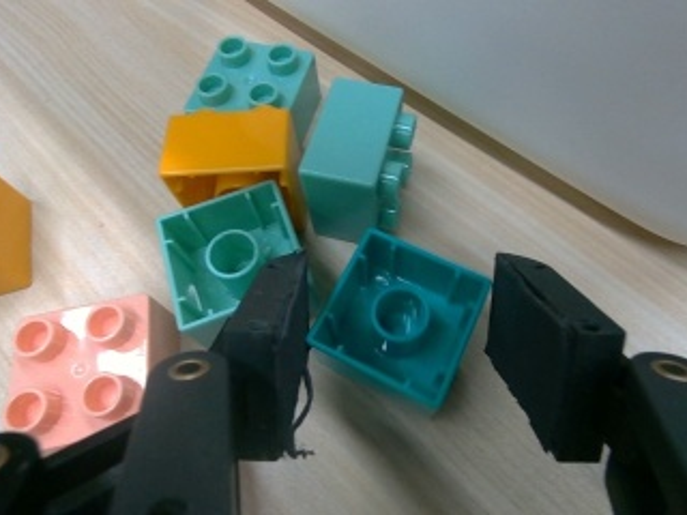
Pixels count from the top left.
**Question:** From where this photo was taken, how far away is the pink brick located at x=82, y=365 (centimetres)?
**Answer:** about 10.7 cm

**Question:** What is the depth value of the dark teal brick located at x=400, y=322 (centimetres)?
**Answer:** about 10.0 cm

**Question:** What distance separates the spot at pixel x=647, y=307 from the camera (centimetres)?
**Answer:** about 12.1 cm

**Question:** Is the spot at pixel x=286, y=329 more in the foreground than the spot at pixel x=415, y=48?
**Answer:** yes

